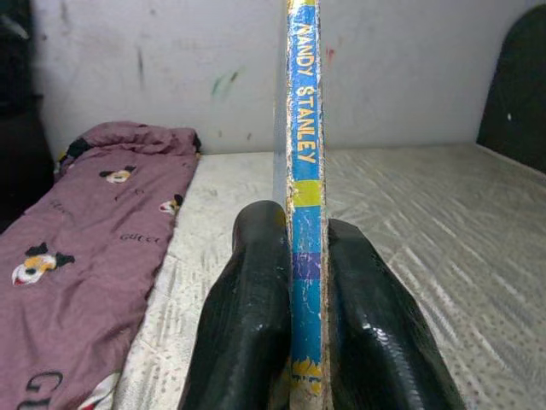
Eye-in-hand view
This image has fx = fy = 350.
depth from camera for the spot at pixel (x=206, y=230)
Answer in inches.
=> 36.1 inches
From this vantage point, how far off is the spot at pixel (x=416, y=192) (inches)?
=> 44.2 inches
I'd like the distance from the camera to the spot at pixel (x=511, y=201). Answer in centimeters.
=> 108.1 centimeters
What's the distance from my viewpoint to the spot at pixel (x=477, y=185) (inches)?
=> 46.4 inches
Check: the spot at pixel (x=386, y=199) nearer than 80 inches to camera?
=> Yes
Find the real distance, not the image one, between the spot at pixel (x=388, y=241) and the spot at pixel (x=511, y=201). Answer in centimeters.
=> 51.8 centimeters
